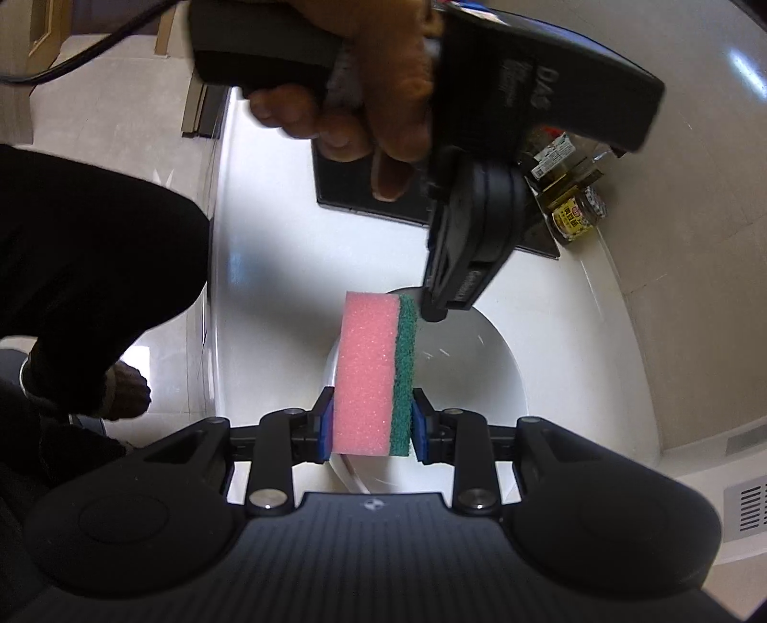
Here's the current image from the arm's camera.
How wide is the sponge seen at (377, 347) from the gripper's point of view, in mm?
About 29mm, judging by the image.

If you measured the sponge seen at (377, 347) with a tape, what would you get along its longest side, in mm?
62mm, roughly.

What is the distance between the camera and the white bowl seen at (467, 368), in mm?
Roughly 275mm from the viewpoint.

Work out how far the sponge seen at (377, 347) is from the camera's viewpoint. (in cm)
About 13.6cm from the camera.

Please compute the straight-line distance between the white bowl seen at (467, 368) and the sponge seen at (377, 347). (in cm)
Best guess: 16.1cm.

